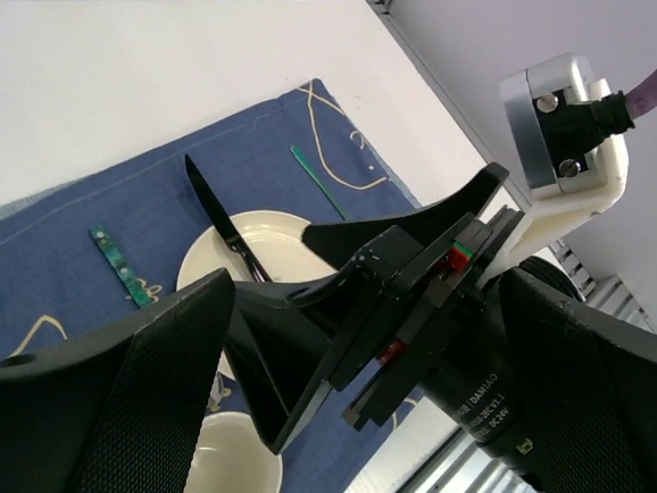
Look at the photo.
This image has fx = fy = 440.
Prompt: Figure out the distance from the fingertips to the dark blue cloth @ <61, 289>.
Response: 37.1 cm

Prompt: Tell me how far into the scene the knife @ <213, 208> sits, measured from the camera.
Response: 47.8 cm

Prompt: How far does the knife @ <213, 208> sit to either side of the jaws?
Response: 16.4 cm to the left

